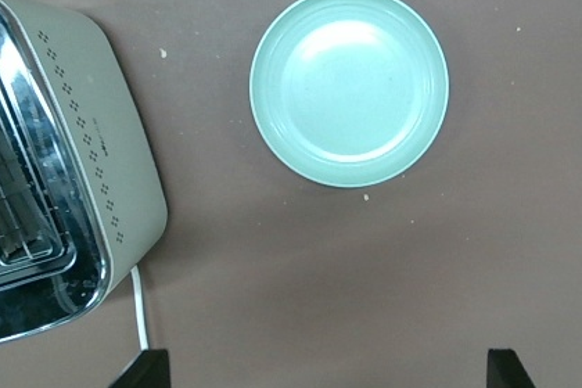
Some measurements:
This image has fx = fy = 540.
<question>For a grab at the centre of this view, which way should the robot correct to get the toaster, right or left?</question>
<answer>left</answer>
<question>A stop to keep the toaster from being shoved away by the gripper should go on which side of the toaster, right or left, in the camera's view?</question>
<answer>left</answer>
